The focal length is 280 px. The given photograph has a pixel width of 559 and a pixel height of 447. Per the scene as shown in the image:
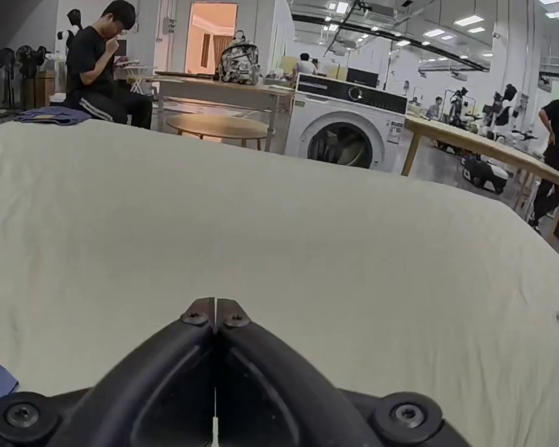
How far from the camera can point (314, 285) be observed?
38.5 centimetres

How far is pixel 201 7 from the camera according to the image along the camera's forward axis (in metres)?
4.985

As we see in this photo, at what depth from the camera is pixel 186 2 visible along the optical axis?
4.741 meters

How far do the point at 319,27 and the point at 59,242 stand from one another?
28.916 ft

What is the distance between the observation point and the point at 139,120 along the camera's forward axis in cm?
183.6

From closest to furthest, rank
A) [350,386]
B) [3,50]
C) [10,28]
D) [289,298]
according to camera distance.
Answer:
1. [350,386]
2. [289,298]
3. [3,50]
4. [10,28]

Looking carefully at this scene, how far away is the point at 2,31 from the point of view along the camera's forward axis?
8.286ft

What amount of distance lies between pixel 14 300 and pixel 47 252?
9.5 centimetres

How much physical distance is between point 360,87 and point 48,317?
1440 mm

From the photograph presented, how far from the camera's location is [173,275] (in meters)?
0.340

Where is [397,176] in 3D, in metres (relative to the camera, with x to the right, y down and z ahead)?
(0.427, -0.152, 0.949)

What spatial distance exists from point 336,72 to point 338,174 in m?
7.310

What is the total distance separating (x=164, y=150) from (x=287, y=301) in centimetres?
59.8

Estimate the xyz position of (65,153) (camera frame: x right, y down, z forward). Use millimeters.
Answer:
(-550, -169, 557)

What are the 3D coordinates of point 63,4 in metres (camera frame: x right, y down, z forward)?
(-3.454, -3.620, 2.604)

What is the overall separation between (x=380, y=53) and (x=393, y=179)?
26.252 feet

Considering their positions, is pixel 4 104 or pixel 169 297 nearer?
pixel 169 297

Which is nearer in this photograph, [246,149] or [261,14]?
[246,149]

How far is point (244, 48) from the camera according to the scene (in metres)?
1.401

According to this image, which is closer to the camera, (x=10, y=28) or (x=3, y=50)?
(x=3, y=50)

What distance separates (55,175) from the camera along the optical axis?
453 mm

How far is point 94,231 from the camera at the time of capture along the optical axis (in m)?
0.359

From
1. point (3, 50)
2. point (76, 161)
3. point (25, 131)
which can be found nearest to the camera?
point (76, 161)
